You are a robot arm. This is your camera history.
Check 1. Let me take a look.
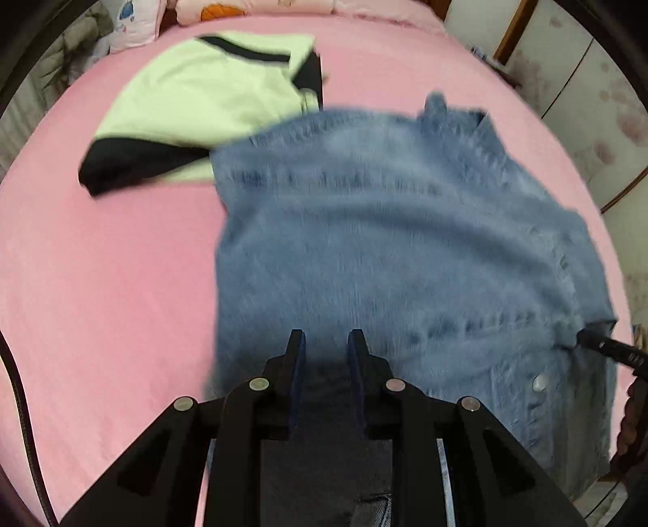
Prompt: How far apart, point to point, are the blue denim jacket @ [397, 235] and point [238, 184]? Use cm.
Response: 13.2

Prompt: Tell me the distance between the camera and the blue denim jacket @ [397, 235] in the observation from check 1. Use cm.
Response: 19.0

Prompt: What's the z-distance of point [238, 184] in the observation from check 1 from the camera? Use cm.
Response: 18.0

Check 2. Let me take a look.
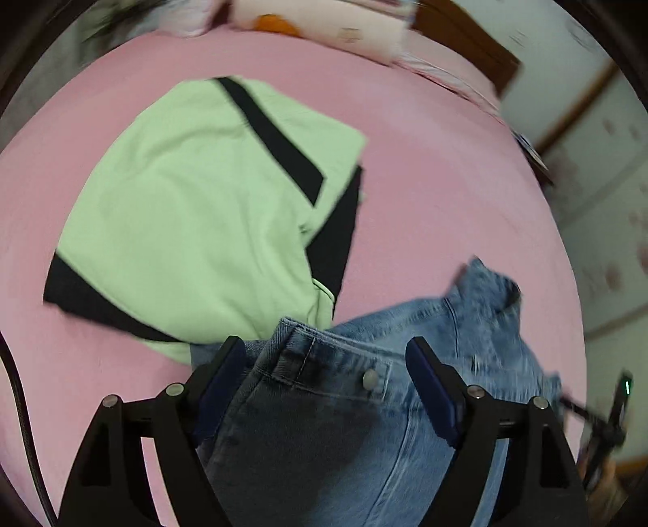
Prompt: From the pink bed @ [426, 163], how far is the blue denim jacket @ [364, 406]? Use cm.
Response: 40.8

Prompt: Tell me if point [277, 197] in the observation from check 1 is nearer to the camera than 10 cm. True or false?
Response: false

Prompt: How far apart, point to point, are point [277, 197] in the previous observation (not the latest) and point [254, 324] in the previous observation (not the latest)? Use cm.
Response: 9.3

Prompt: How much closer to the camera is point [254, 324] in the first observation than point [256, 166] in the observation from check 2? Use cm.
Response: 8.5

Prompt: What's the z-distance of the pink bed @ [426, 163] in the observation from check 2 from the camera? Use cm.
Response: 39.5

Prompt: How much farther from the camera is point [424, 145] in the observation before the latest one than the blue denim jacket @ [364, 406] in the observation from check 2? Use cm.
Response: 6.0

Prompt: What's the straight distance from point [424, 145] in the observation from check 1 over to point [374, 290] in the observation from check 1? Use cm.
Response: 19.1

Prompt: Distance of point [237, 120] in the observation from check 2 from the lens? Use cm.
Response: 23.1

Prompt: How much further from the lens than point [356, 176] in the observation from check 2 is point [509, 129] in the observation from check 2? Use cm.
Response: 61.7

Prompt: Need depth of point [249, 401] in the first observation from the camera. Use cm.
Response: 6.8

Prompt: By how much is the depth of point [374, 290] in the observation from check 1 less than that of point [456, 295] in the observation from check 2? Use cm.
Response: 8.9

